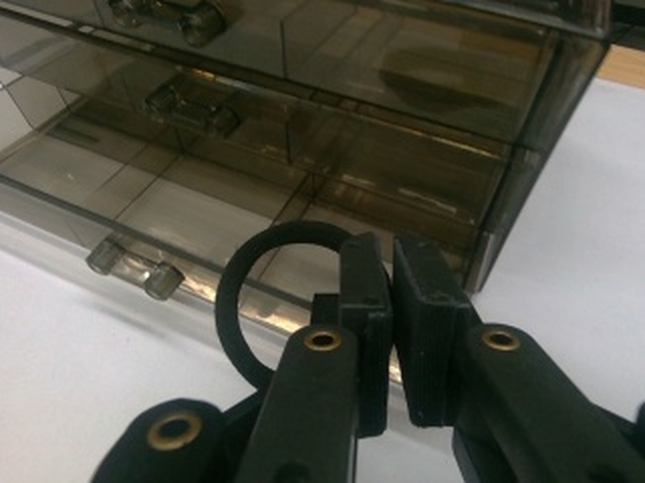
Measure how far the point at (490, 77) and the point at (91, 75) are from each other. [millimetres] 149 mm.
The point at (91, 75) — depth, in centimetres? 17.3 cm.
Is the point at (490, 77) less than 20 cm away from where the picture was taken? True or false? True.
